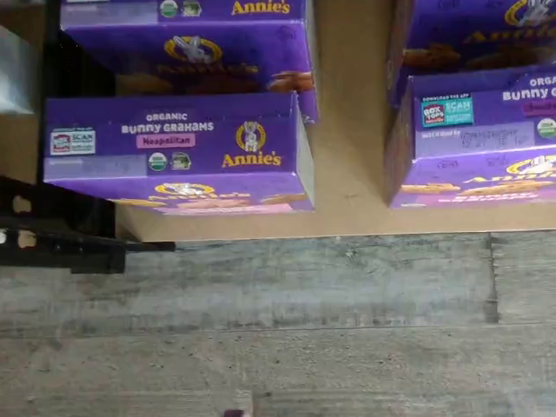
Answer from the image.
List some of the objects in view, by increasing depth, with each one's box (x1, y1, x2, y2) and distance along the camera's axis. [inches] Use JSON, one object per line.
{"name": "purple cracker box", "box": [386, 66, 556, 208], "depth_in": 10.2}
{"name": "purple cracker box", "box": [44, 93, 314, 215], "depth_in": 10.7}
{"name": "purple cracker box", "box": [61, 0, 319, 122], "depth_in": 12.2}
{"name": "purple cracker box", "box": [388, 0, 556, 107], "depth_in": 12.8}
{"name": "black plastic shelf rack", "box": [0, 0, 175, 274], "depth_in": 15.3}
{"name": "brown cardboard sheet", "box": [0, 0, 556, 242], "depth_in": 18.6}

